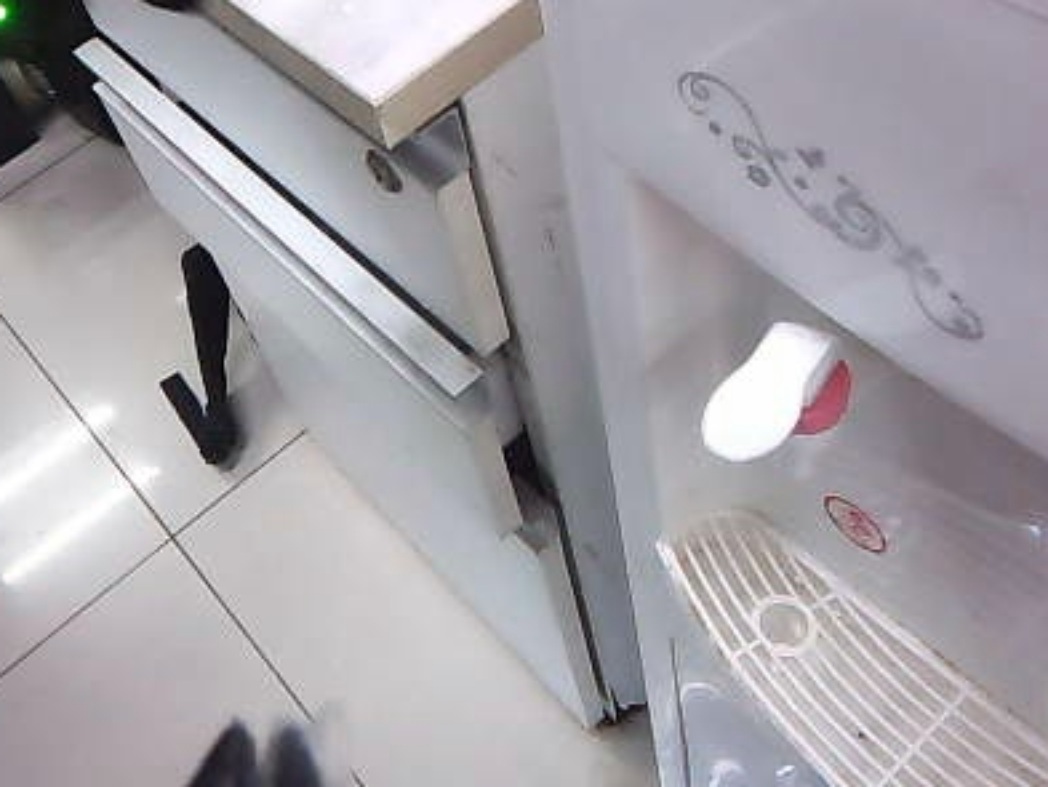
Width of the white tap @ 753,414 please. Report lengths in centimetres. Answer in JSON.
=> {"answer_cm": 1.8}
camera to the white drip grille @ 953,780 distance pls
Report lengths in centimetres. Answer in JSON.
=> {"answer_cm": 43.2}
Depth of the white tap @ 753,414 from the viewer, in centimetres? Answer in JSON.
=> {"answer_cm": 29.3}
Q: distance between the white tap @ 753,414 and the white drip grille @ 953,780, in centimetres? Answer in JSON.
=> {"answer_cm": 23.2}
